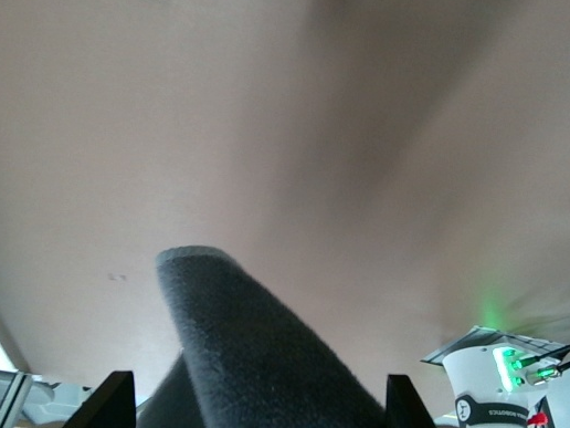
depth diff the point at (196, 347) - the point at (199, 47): -23.0 cm
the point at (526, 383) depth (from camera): 76.7 cm
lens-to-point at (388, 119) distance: 43.9 cm
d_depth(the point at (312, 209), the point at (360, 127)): 10.4 cm
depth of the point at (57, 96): 45.0 cm
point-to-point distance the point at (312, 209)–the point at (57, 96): 31.3 cm
